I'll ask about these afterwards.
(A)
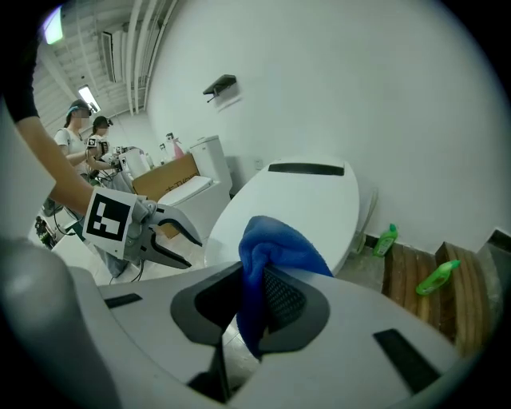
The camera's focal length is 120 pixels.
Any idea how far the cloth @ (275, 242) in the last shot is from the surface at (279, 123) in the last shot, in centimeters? About 72.9cm
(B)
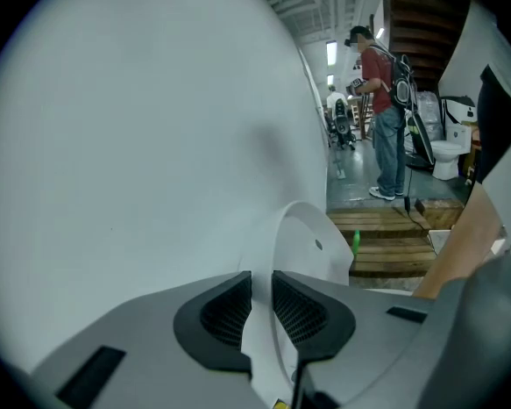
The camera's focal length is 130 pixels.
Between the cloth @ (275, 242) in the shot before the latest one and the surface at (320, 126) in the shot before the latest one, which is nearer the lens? The cloth @ (275, 242) in the shot before the latest one
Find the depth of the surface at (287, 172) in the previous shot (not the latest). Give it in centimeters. About 46.5cm
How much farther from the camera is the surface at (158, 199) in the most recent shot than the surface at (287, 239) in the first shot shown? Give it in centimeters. 2.2cm
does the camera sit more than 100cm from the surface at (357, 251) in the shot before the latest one No
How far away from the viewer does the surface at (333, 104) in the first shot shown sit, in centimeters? About 38.8cm
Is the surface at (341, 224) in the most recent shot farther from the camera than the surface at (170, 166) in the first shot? Yes
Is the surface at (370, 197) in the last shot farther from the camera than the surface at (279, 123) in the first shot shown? Yes
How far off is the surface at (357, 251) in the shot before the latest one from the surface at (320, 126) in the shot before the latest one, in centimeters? About 73.0cm
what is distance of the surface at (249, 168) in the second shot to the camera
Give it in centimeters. About 24.2cm
